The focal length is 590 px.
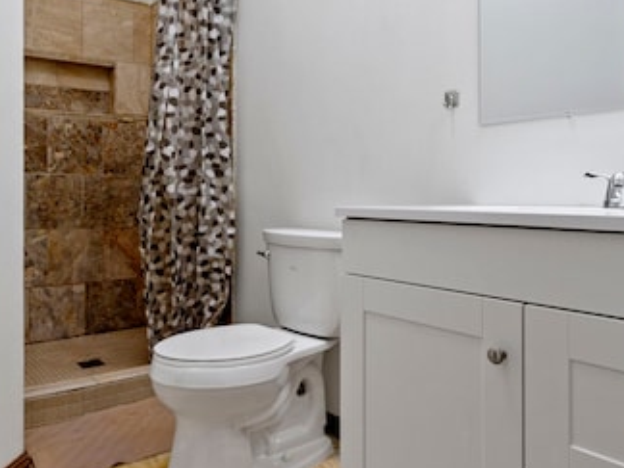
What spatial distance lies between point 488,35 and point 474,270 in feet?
2.61

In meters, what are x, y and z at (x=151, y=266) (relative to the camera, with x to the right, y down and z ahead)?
(-0.68, 0.13, 2.48)

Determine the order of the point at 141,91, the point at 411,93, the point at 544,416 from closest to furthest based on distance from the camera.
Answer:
the point at 544,416 → the point at 411,93 → the point at 141,91

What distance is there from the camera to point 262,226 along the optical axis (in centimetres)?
249

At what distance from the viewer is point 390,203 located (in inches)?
76.0

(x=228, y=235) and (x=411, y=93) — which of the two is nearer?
(x=411, y=93)

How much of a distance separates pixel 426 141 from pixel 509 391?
36.0 inches

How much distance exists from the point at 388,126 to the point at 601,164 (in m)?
0.68

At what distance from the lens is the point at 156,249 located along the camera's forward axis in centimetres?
249

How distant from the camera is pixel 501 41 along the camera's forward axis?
1.59 m

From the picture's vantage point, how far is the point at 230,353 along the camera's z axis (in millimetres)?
1691

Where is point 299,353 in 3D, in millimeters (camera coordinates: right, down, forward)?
(-43, 352, 1824)

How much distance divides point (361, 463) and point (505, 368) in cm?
46

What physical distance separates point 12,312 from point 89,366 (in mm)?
859

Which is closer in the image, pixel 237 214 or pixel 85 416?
pixel 85 416

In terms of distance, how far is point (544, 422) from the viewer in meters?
1.04

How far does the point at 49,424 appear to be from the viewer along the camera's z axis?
2148 millimetres

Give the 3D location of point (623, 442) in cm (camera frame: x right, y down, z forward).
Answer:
(46, 30, 95)

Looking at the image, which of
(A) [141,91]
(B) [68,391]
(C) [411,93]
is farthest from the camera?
(A) [141,91]

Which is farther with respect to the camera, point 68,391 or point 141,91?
point 141,91

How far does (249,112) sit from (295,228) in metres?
0.60

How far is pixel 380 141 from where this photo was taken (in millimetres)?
1947

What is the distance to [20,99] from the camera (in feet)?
5.75
